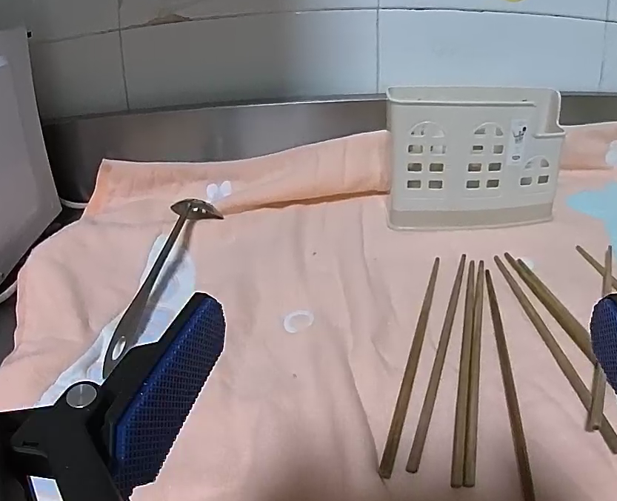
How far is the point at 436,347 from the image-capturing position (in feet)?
1.088

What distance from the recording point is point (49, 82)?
528mm

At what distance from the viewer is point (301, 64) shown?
0.522 metres

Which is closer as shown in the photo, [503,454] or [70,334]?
[503,454]

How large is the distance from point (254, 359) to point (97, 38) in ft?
1.457

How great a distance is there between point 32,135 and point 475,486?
54.9cm

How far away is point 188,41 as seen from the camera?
505mm

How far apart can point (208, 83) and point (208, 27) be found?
2.77 inches

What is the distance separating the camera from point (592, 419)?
24.5 cm

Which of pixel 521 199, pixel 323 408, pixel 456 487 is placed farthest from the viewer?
pixel 521 199

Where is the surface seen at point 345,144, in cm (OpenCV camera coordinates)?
(4.3, -12.6, 53.1)

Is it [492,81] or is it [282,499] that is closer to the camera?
[282,499]

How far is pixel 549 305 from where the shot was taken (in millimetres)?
345

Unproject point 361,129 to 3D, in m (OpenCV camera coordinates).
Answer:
(0.063, -0.147, 0.536)

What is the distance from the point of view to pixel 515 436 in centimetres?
25.2

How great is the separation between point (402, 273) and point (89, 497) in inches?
14.91

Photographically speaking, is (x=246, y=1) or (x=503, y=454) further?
(x=246, y=1)

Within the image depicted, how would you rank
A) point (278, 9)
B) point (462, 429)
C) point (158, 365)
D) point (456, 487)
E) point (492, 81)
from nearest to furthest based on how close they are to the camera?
point (158, 365)
point (456, 487)
point (462, 429)
point (278, 9)
point (492, 81)

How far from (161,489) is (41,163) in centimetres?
41.4

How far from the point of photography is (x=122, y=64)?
0.519m

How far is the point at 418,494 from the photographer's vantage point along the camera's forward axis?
0.758ft

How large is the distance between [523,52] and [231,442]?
55.3cm

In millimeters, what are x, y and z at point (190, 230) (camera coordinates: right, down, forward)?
(-127, -18, 481)
